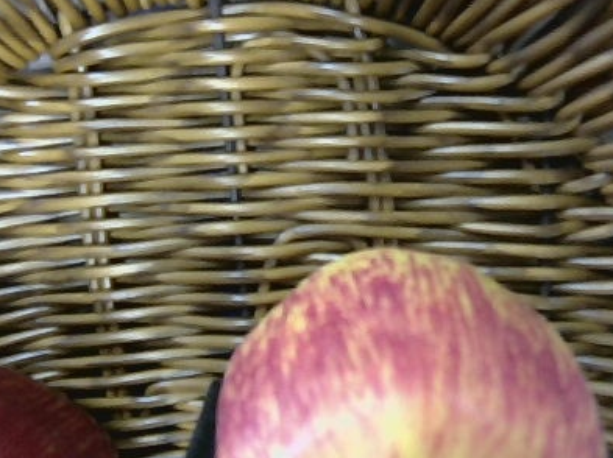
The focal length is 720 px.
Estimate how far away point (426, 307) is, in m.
0.11
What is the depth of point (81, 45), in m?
0.19
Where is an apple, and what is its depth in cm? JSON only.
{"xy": [406, 413], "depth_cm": 9.7}
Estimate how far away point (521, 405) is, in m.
0.10
